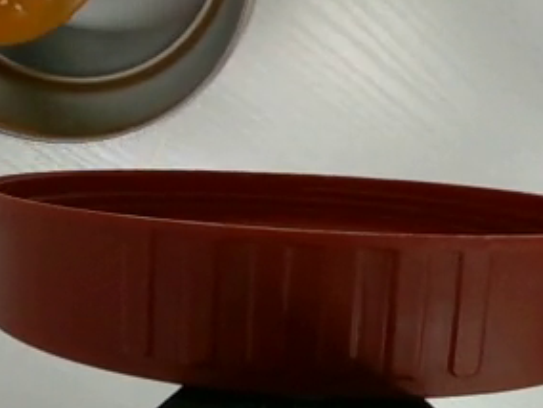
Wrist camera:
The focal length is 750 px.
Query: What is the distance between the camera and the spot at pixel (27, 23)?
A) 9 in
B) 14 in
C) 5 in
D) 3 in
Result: A)
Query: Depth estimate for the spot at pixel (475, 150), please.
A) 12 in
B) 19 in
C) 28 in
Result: A)
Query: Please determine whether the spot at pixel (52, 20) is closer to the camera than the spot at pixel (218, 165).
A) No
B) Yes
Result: B)
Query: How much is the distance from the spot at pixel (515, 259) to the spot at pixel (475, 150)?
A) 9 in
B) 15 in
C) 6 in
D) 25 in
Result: A)
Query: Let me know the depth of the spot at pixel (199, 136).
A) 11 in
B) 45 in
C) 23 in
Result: A)
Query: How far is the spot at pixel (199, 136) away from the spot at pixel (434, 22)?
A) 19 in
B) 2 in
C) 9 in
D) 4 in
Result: D)
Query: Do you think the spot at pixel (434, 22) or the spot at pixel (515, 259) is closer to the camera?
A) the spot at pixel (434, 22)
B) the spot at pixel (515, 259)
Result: B)
